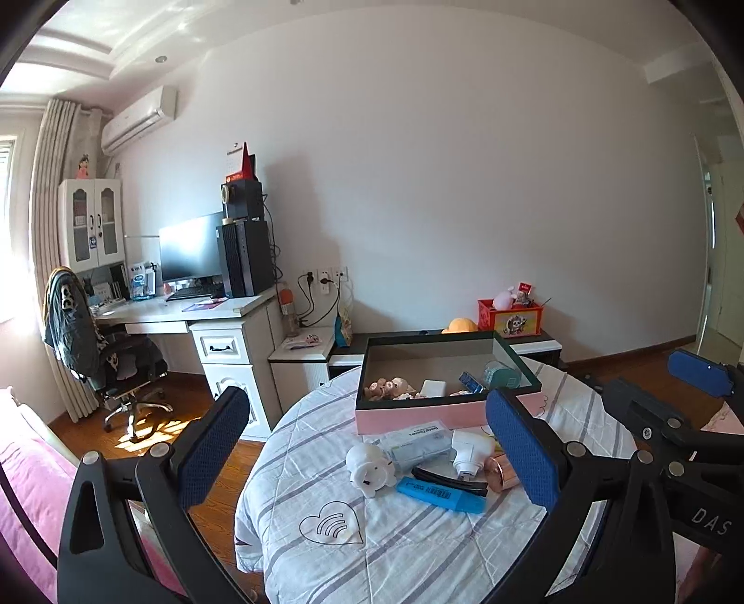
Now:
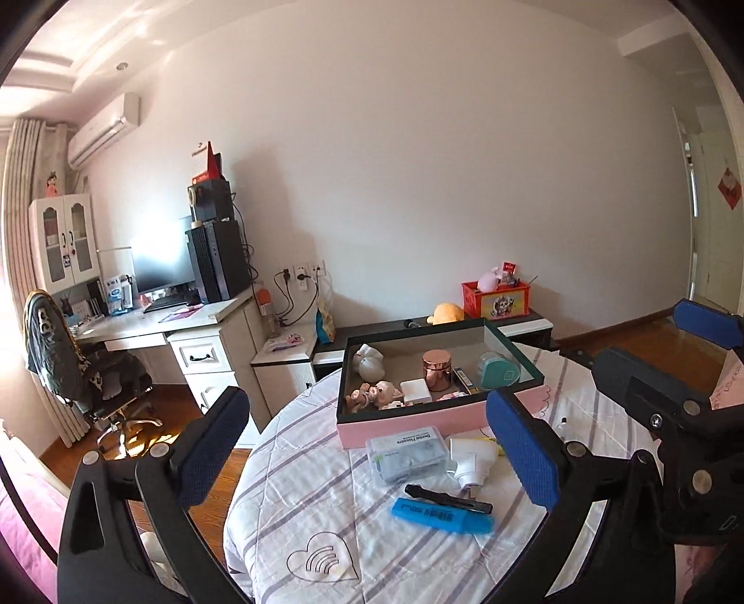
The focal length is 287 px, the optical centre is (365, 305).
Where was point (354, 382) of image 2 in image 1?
[372, 377]
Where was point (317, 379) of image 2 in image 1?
[332, 377]
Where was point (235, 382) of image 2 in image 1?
[250, 376]
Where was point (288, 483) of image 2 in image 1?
[306, 459]
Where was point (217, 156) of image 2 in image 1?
[252, 157]
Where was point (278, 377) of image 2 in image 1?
[293, 374]
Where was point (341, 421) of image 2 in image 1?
[359, 407]
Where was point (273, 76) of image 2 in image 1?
[309, 84]
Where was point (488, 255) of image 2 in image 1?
[506, 275]
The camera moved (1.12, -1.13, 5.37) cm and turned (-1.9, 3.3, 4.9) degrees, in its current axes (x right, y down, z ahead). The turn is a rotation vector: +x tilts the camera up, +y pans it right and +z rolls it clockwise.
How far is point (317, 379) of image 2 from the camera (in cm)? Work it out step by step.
Same point in image 1: (332, 377)
Lens distortion: small
Without the rotation = (332, 377) rotated by (1.9, -3.3, -4.9) degrees = (321, 371)
Shift in y = 371 - 379 = -8 px, too small to triangulate
Depth by eye ~ 127.0 cm
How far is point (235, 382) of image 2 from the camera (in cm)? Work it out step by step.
Same point in image 1: (250, 376)
Lens distortion: too large to triangulate
Depth by eye ~ 108.9 cm
